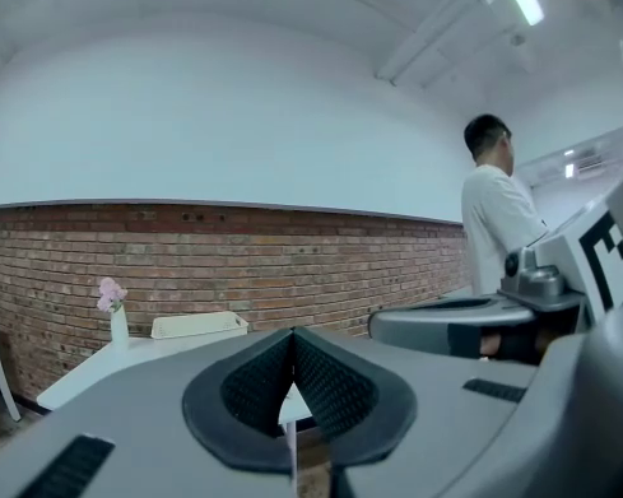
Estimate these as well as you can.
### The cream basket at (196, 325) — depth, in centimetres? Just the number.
75.0

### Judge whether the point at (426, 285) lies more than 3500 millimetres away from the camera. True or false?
False.

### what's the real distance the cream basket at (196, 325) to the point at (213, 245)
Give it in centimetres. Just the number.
40.1

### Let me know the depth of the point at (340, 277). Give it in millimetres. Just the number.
1187

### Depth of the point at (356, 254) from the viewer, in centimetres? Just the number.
124.5

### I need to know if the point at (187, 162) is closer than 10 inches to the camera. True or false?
False.

